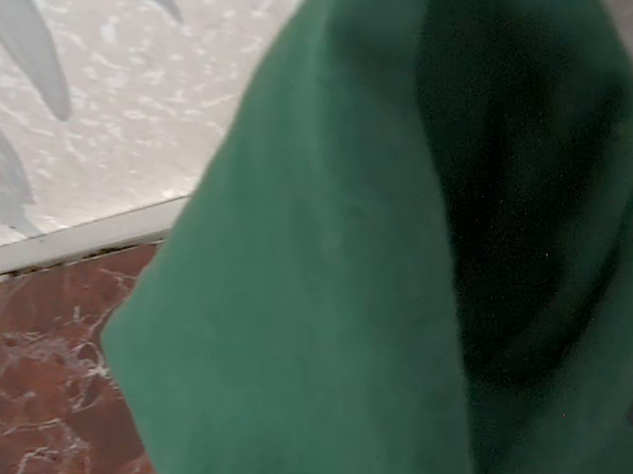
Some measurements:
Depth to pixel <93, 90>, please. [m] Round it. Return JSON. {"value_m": 0.40}
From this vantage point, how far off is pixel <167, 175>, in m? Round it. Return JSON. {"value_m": 0.48}
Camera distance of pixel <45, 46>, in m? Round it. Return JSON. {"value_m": 0.36}
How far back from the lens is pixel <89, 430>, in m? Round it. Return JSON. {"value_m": 0.46}
